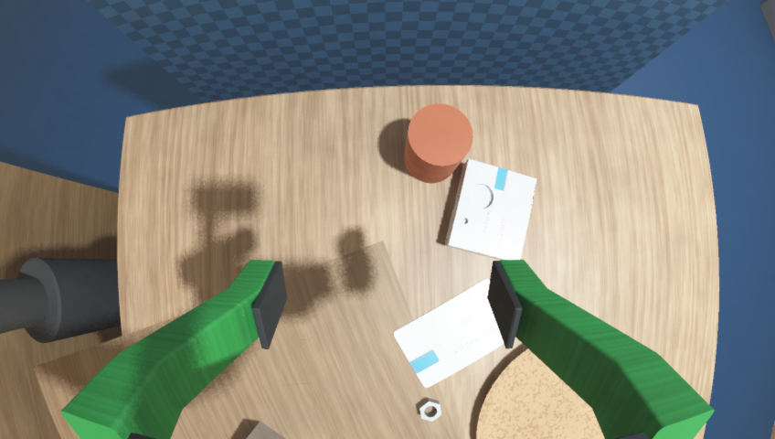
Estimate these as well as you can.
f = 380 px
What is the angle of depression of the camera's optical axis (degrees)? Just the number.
85
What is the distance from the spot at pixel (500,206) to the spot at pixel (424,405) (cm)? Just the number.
16.5
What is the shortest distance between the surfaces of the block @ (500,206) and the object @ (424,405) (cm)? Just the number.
12.2
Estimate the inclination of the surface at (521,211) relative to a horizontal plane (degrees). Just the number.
0
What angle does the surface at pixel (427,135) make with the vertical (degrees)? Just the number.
90
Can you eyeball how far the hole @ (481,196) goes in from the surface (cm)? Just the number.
0.4
